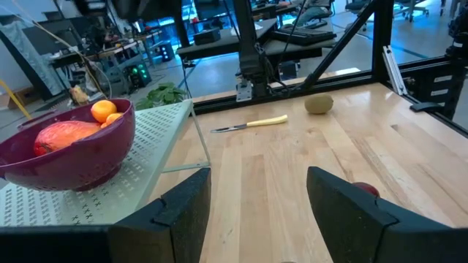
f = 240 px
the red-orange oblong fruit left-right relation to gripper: Left
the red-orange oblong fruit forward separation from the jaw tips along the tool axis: 146 millimetres
